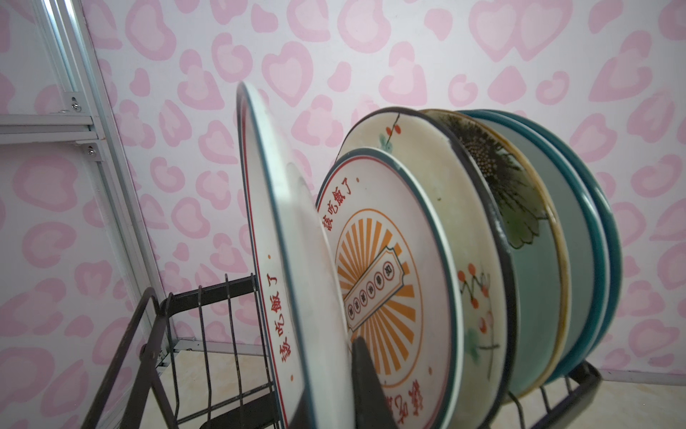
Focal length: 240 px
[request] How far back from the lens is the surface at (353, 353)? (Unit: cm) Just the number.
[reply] 8.4
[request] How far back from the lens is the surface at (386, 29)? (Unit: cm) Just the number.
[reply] 31.9
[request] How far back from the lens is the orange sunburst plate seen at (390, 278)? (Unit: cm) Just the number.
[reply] 14.3
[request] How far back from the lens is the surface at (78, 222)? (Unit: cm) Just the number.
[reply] 36.0
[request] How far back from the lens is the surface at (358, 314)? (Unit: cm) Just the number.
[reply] 18.0
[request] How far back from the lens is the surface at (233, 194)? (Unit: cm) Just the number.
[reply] 40.3
